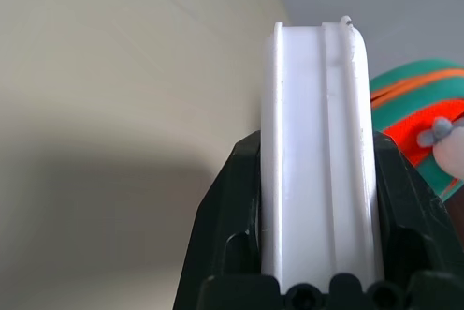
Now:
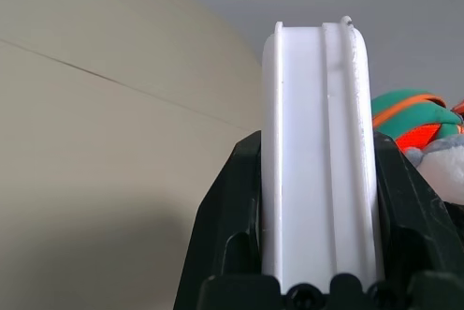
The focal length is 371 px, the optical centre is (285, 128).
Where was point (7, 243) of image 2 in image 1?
[42, 121]
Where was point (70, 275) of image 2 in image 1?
[98, 167]
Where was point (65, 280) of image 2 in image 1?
[93, 170]
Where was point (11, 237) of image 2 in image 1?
[47, 115]
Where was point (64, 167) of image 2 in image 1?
[99, 60]
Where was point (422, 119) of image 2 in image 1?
[458, 93]
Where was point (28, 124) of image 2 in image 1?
[68, 7]
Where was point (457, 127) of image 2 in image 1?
out of view
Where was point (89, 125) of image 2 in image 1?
[125, 24]
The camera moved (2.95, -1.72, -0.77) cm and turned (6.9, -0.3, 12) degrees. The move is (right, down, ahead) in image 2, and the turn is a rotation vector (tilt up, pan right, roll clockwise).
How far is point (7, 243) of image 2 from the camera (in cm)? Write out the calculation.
Same point in image 1: (42, 121)
Lens distortion: small
Without the rotation = (42, 121) rotated by (-6.9, 0.3, -12) degrees = (50, 217)
Shift in x = 50 - 7 = 43 px
Pixels from centre = 50 - 285 = -235 px
Depth = (focal length * move right - pixels from centre * move ahead) / shift = (371 * 2.95 - (-235) * (-0.77)) / 43 = (1094.45 - 180.95) / 43 = 913.5 / 43 = 21.2 cm
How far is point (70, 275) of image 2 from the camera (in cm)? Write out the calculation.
Same point in image 1: (98, 167)
Lens distortion: small
Without the rotation = (98, 167) rotated by (-6.9, 0.3, -12) degrees = (113, 252)
Shift in x = 113 - 70 = 43 px
Pixels from centre = 113 - 285 = -172 px
Depth = (focal length * move right - pixels from centre * move ahead) / shift = (371 * 2.95 - (-172) * (-0.77)) / 43 = (1094.45 - 132.44) / 43 = 962.01 / 43 = 22.4 cm
